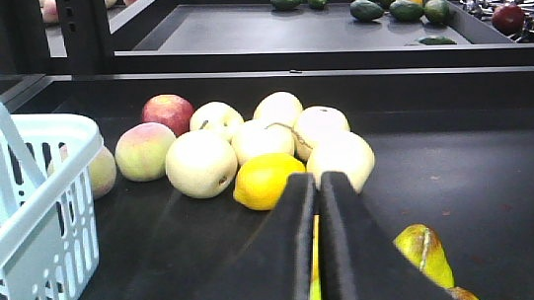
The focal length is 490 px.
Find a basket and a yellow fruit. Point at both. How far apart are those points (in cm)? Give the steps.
Basket: at (49, 249), depth ≈ 39.5 cm
Yellow fruit: at (262, 178), depth ≈ 56.5 cm
Gap across the image ≈ 15.3 cm
Depth gap = 56.5 - 39.5 = 17.0 cm
Distance = √(gap across the image² + depth gap²) = √(15.3² + 17.0²) = 22.9 cm
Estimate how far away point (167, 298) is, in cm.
46.6
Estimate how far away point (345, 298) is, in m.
0.07
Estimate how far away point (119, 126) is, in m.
0.81
